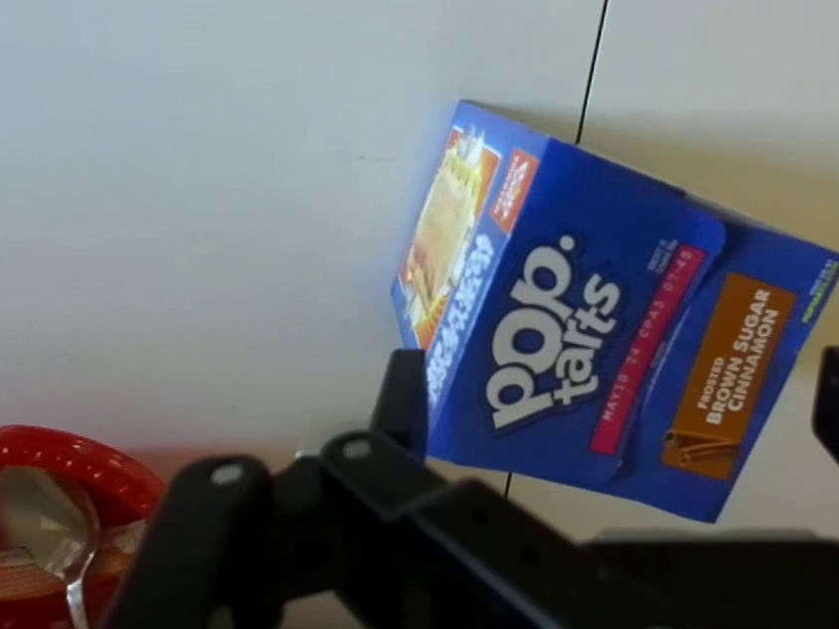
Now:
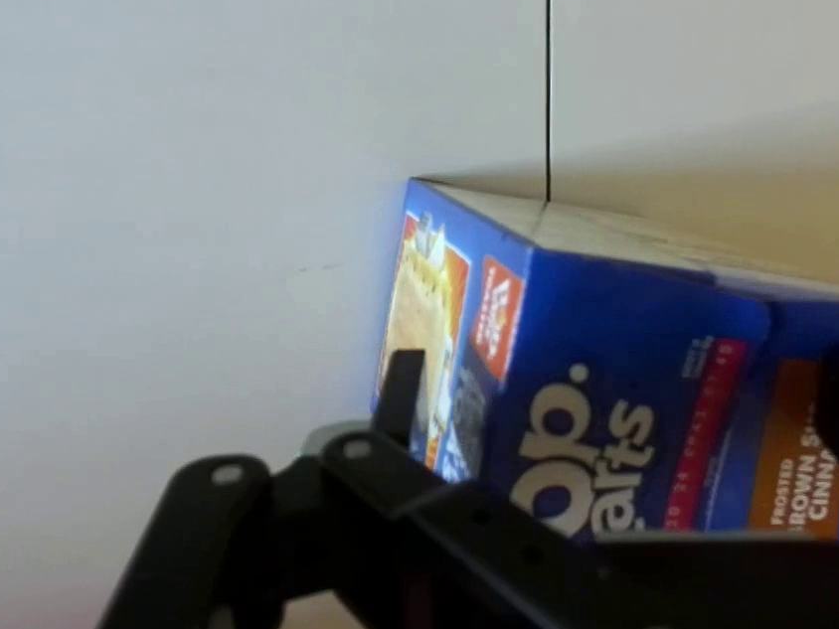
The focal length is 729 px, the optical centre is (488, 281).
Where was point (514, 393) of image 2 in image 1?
[515, 246]
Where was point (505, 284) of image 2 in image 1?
[524, 165]
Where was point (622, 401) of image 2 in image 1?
[597, 275]
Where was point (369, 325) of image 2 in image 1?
[403, 219]
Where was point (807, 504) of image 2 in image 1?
[728, 396]
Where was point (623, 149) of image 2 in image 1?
[650, 114]
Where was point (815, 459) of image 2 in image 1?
[742, 362]
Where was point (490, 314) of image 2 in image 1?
[508, 189]
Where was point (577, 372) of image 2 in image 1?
[565, 241]
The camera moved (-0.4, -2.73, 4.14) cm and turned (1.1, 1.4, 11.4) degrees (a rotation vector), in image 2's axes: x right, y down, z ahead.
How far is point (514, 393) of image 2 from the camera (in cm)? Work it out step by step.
Match in image 1: (515, 246)
Lens distortion: small
Corrected for the turn = (515, 246) rotated by (-1.1, -1.4, -11.4) degrees = (491, 257)
Disparity in y = 257 - 393 = -136 px
Pixels from centre = 257 - 281 = -24 px
Depth = (focal length · move down - pixels from centre · move ahead) / disparity = (729 · (-2.73) - (-24) · 4.14) / (-136) = (-1990.17 - (-99.36)) / (-136) = -1890.81 / (-136) = 13.9 cm
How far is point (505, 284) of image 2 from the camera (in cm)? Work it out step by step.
Match in image 1: (524, 165)
Lens distortion: small
Corrected for the turn = (524, 165) rotated by (-1.1, -1.4, -11.4) degrees = (484, 176)
Disparity in y = 176 - 284 = -108 px
Pixels from centre = 176 - 281 = -105 px
Depth = (focal length · move down - pixels from centre · move ahead) / disparity = (729 · (-2.73) - (-105) · 4.14) / (-108) = (-1990.17 - (-434.7)) / (-108) = -1555.47 / (-108) = 14.4 cm
